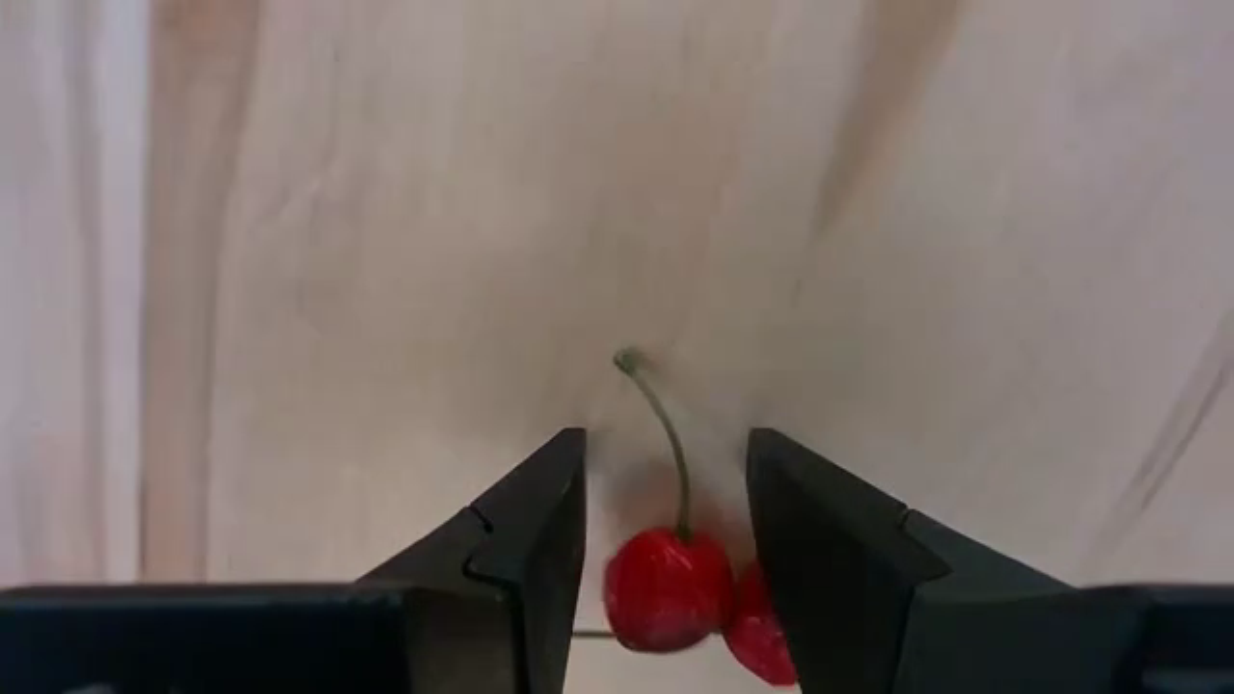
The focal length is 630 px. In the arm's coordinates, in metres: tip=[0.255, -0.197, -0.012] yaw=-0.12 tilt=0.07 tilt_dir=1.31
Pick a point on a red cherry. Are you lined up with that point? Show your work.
Red cherry: at (666, 571)
Going straight down, the gripper lands at: (676, 451)
Gap right in the image ≈ -0.002 m
Gap up in the image ≈ -0.014 m
Image right, in the arm's axes = (cos(yaw), sin(yaw)) = (cos(-0.12), sin(-0.12)) = (0.993, -0.120)
Image up, in the arm's axes = (-sin(yaw), cos(yaw)) = (0.120, 0.993)
Move = gap right × image right + gap up × image up = -0.002 × (0.993, -0.120) + (-0.014) × (0.120, 0.993) = (-0.004, -0.014) m
New position = tip + move = (0.255, -0.197) + (-0.004, -0.014) = (0.251, -0.211) m
Distance to move = √((-0.004)² + (-0.014)²) = 0.015 m
Lined up (within 0.02 m)? 0.015 < 0.02, so yes
